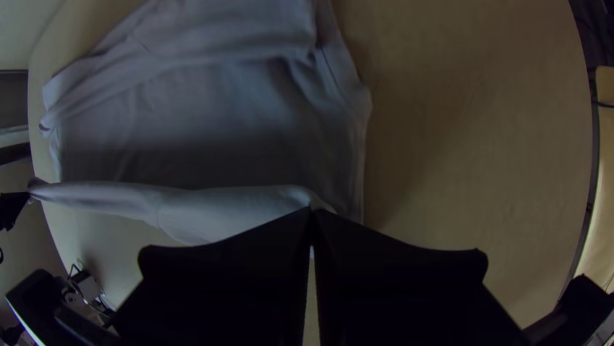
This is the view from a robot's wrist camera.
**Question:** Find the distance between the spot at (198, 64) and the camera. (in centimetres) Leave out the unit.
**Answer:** 20.2

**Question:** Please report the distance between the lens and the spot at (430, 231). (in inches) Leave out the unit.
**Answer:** 8.1

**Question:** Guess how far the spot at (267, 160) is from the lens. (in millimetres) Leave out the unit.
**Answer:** 218

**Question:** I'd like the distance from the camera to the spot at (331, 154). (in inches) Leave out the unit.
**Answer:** 7.9

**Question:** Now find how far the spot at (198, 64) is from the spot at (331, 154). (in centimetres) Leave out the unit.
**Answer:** 14.9

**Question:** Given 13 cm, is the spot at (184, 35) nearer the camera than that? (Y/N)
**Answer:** N

